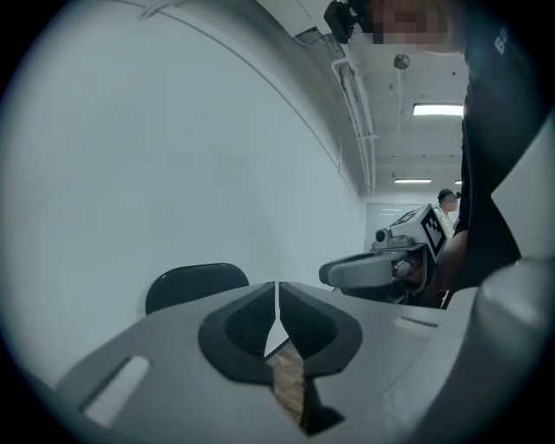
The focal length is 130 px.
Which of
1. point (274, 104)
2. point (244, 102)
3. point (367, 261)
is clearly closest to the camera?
point (367, 261)

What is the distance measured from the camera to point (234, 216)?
576mm

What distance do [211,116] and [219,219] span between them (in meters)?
0.445

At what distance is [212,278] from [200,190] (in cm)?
34.9

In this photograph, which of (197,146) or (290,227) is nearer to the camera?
(197,146)

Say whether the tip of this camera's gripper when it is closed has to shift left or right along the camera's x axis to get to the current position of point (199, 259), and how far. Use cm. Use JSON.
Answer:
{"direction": "left", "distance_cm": 30.4}

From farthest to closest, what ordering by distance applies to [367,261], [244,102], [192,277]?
[244,102], [192,277], [367,261]

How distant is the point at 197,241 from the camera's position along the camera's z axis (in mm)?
452

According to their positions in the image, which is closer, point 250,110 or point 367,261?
point 367,261

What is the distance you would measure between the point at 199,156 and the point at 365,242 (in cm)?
550.5

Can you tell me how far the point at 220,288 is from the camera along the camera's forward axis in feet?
1.610

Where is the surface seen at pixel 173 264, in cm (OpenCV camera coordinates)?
(-36.0, 15.9, 38.0)

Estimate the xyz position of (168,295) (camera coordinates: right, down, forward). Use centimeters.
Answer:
(-36.0, 25.8, 33.3)

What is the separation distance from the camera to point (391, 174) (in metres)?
3.645

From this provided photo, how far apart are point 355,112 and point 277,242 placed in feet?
6.225

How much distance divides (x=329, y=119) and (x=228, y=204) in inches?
76.72

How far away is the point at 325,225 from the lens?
1483 mm

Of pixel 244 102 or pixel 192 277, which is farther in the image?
pixel 244 102

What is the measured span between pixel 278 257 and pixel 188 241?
1.844ft

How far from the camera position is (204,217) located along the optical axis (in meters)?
0.470

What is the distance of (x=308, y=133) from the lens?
1.072 meters

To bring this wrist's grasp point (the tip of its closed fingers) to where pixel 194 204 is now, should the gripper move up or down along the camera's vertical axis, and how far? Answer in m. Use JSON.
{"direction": "up", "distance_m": 0.108}

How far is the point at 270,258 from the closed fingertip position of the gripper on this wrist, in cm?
69.5

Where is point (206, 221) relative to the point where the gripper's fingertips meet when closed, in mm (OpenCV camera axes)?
(-275, -44, 368)

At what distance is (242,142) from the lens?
571 mm

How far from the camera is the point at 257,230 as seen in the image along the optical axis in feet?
2.238

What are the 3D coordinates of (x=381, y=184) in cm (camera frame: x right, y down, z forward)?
(393.4, -129.9, 402.5)
